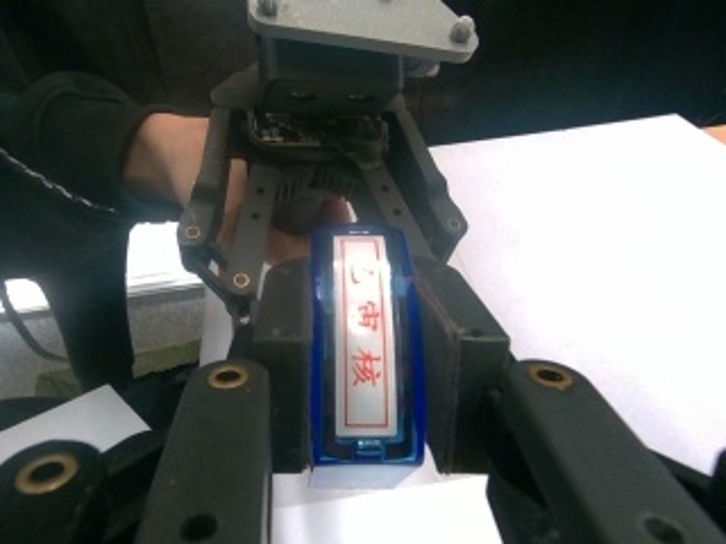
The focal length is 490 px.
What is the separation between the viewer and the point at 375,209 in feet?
0.56

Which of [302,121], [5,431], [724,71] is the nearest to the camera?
[302,121]

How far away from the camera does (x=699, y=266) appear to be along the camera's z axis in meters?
0.38

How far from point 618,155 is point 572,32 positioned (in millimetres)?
685

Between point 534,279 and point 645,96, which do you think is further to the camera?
point 645,96

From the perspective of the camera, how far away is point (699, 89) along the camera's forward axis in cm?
112.6

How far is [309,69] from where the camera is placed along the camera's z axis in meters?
0.14

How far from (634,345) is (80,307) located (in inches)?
17.34

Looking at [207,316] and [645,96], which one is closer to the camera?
[207,316]

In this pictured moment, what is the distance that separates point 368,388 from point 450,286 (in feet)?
0.08

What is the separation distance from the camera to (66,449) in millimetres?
57

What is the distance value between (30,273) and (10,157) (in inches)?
3.06

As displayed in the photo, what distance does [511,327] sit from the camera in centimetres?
34.2

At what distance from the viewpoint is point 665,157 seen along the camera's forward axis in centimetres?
49.3

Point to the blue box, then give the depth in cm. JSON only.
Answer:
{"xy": [364, 352], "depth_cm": 8.8}

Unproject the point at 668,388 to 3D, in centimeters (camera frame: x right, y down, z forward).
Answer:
(17.8, 6.8, 30.6)

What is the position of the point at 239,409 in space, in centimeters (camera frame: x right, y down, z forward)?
(-1.6, 1.8, 6.2)

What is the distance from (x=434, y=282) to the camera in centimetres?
9.4
